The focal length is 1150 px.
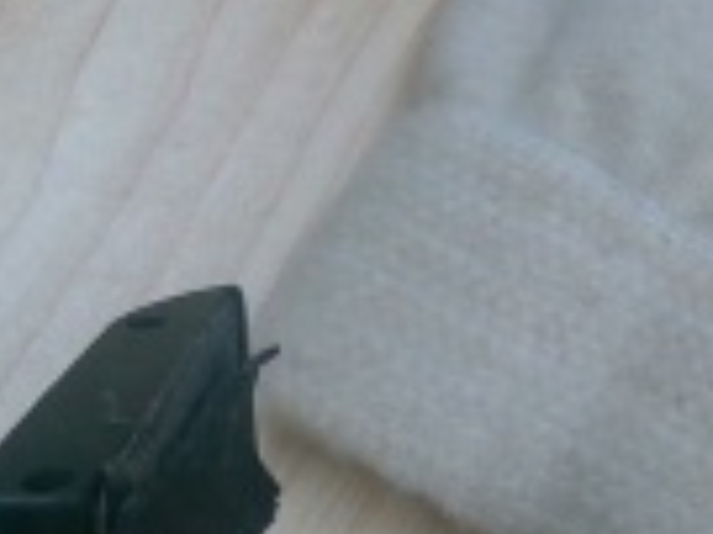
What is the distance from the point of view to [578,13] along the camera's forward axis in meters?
0.181

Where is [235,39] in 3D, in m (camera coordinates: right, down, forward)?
(-0.019, -0.037, 0.198)

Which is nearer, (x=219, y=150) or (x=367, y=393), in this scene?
(x=367, y=393)

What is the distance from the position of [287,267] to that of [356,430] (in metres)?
0.033

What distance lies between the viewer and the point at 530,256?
0.160m

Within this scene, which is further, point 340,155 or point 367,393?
point 340,155

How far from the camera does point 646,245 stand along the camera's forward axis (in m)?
0.160

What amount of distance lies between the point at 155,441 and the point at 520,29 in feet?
0.401

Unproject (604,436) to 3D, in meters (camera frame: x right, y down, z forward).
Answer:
(0.034, 0.023, 0.151)

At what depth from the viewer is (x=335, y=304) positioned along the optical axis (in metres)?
0.160

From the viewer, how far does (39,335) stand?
6.71 inches

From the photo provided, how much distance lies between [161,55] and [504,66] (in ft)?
0.184

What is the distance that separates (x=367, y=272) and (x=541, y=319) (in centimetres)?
2.5

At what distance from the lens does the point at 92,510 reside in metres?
0.074

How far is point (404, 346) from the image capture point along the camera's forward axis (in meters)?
0.157

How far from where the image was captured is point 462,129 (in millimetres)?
169

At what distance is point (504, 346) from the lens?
6.13 inches

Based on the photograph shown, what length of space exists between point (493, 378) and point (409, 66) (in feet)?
0.218

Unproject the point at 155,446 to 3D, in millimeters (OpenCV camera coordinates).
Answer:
(-14, 13, 82)

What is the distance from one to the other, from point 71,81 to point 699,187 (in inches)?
3.93
